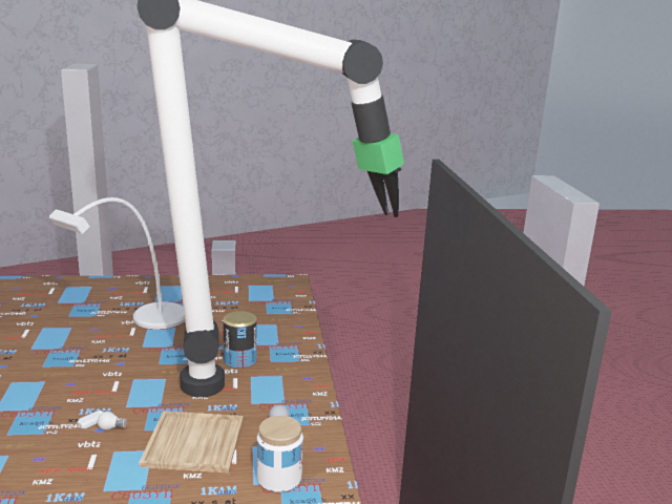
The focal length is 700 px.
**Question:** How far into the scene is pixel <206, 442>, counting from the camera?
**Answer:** 129 cm

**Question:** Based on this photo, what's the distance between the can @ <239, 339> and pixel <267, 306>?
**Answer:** 34 cm

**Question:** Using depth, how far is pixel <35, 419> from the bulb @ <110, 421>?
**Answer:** 16 cm

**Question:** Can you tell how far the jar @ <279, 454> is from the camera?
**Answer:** 114 cm

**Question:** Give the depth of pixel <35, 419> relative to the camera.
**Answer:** 134 cm

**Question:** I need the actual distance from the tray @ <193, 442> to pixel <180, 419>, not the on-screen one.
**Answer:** 8 cm

